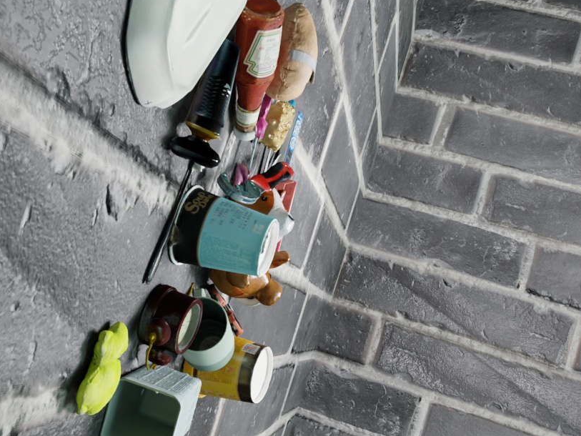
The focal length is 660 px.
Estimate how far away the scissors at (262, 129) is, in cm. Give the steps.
Opposite edges: (267, 95), (250, 173)
True span across the line of sight ≈ 12.2 cm
Apparent span = sqrt((267 - 250)^2 + (173 - 95)^2) = 80 px
Depth = focal length * true span / apparent span = 660 * 12.2 / 80 = 100.6 cm
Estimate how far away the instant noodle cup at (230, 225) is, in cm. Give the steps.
Opposite edges: (175, 220), (275, 252)
True span across the line of sight ≈ 13.9 cm
Apparent span = sqrt((275 - 175)^2 + (252 - 220)^2) = 105 px
Depth = focal length * true span / apparent span = 660 * 13.9 / 105 = 87.4 cm
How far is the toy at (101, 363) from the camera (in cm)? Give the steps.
Opposite edges: (122, 321), (86, 414)
True span across the line of sight ≈ 10.9 cm
Apparent span = sqrt((122 - 86)^2 + (414 - 321)^2) = 100 px
Depth = focal length * true span / apparent span = 660 * 10.9 / 100 = 71.9 cm
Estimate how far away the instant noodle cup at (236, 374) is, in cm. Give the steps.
Opposite edges: (182, 369), (273, 369)
True span across the line of sight ≈ 14.9 cm
Apparent span = 273 - 182 = 91 px
Depth = focal length * true span / apparent span = 660 * 14.9 / 91 = 108.1 cm
